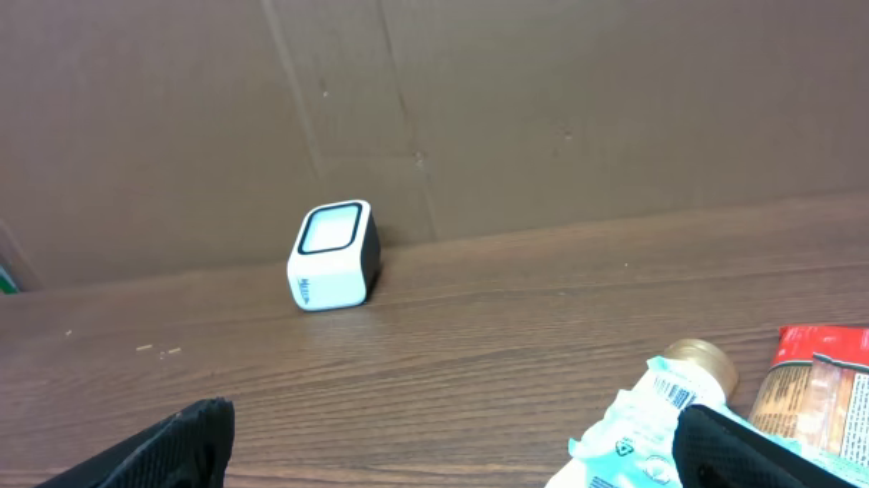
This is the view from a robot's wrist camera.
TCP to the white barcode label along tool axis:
121 mm
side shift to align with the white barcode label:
right: 117 mm
